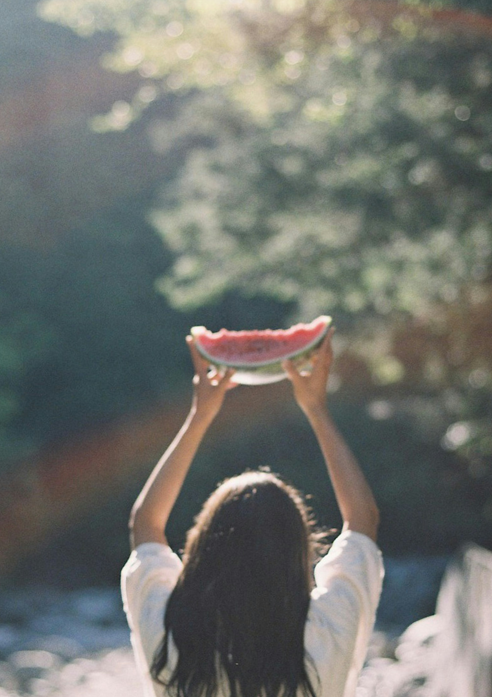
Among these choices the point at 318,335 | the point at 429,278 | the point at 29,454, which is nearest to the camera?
the point at 318,335

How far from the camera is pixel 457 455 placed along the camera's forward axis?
17.7 meters

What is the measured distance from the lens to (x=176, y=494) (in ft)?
7.14

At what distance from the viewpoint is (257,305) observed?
2547 centimetres

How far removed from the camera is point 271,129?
1191cm

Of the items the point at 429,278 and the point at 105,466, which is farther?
the point at 105,466

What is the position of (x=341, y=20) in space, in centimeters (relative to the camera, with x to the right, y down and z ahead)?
(71, -243, 697)

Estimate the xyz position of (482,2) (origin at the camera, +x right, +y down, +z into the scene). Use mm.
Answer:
(1654, -2412, 6563)

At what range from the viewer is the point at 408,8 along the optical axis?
21.4ft

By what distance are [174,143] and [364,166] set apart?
1283 centimetres

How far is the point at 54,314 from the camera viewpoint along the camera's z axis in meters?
23.9

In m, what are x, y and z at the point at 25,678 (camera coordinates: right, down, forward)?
(-2.76, 4.13, 11.40)

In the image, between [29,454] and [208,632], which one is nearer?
[208,632]

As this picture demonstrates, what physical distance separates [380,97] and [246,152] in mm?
3287

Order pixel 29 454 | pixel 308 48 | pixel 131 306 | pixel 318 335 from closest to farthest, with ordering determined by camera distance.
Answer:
pixel 318 335 < pixel 308 48 < pixel 29 454 < pixel 131 306

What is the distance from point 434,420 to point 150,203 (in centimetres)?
1326

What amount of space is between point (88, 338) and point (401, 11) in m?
18.7

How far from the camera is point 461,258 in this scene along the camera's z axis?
958 centimetres

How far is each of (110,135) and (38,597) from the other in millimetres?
13357

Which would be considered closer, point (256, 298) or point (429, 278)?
point (429, 278)

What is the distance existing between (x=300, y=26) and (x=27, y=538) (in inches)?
617

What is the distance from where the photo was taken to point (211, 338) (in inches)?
110

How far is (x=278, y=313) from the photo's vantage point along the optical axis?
25.7m
